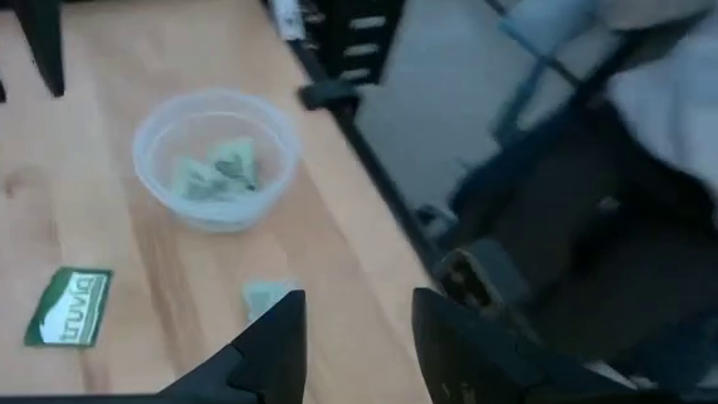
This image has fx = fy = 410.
**Measured side to side, is the light green Stevia packet at (66,321) larger than 0.02 meters? Return a boolean.**
true

**Camera-to-light green Stevia packet at (66,321) range (m)?**
~0.246 meters

